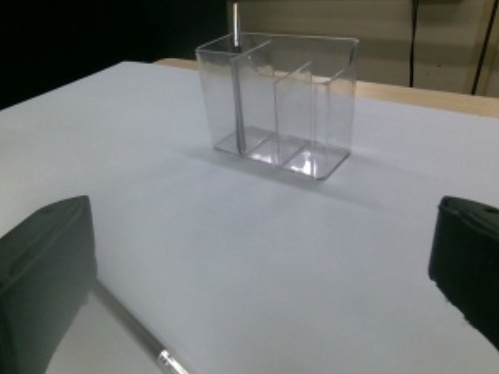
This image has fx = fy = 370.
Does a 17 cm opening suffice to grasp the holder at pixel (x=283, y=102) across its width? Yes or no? Yes
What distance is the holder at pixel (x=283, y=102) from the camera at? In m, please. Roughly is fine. 0.29 m
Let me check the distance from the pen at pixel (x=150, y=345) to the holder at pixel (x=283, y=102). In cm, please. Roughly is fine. 20 cm
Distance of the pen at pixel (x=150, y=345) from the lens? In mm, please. 204 mm
